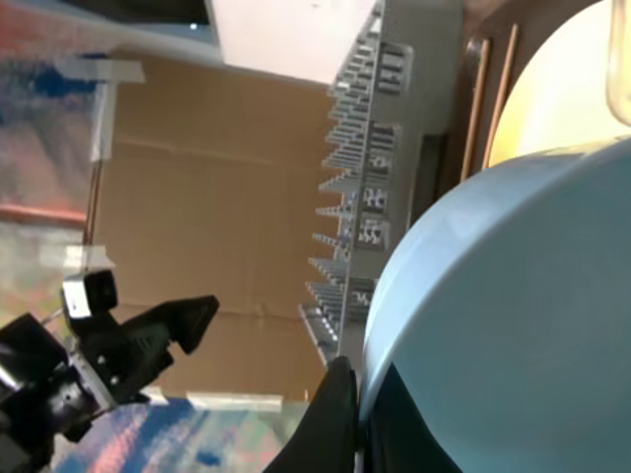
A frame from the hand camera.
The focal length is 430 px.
Estimate how far from the lens pixel (132, 385) is. Use mm.

Pixel (132, 385) sits about 396 millimeters away.

Work out whether pixel (347, 75) or pixel (623, 375) is the more distant one.

Pixel (347, 75) is further away.

Tell me if pixel (163, 210) is beyond 2500 millimeters from the camera. (yes/no)

no

